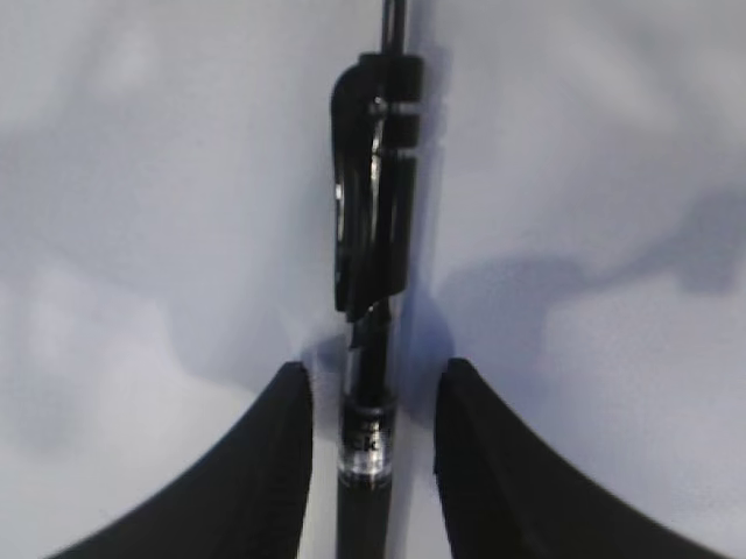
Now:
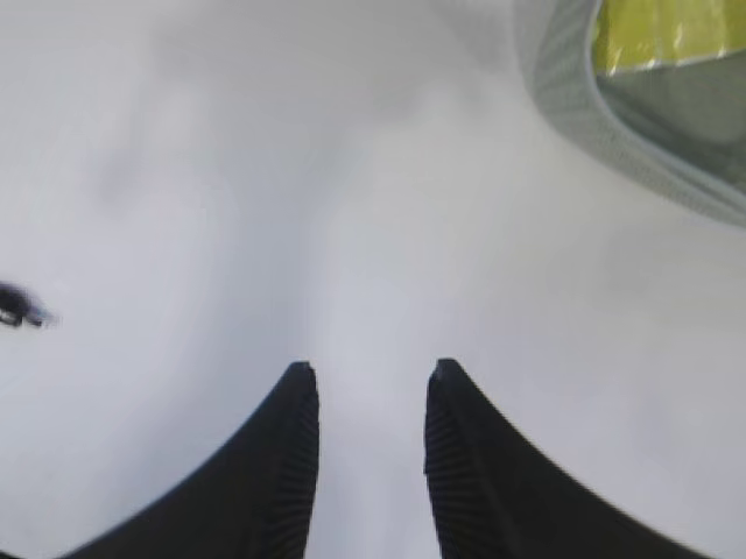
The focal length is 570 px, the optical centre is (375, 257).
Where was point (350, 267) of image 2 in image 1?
out of view
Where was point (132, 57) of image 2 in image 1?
out of view
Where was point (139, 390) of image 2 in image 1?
out of view
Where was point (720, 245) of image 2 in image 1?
out of view
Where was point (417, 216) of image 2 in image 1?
out of view
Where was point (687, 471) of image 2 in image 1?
out of view
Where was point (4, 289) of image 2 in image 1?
out of view
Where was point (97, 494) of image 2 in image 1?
out of view
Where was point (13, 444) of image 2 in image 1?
out of view
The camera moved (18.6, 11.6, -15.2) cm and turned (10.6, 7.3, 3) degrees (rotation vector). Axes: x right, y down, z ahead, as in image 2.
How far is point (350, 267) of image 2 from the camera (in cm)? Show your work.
In image 1: out of view, so can't triangulate
Estimated depth ~ 29.2 cm
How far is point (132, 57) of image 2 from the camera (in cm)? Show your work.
In image 1: out of view, so can't triangulate
Estimated depth ~ 27.4 cm
